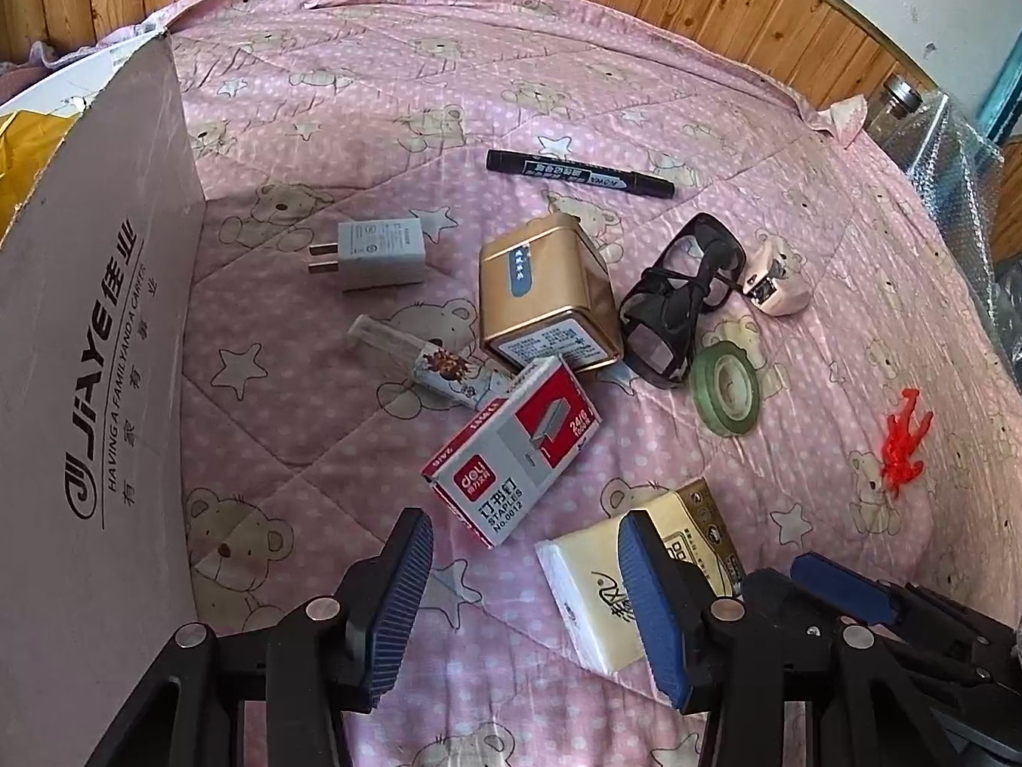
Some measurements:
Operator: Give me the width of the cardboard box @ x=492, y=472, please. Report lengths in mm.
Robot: 40
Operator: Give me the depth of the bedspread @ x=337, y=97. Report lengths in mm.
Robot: 280
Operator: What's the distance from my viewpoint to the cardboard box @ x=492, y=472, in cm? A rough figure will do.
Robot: 16
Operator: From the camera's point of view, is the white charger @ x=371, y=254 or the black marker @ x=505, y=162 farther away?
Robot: black marker
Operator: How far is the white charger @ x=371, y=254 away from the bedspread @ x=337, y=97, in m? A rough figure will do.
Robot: 0.20
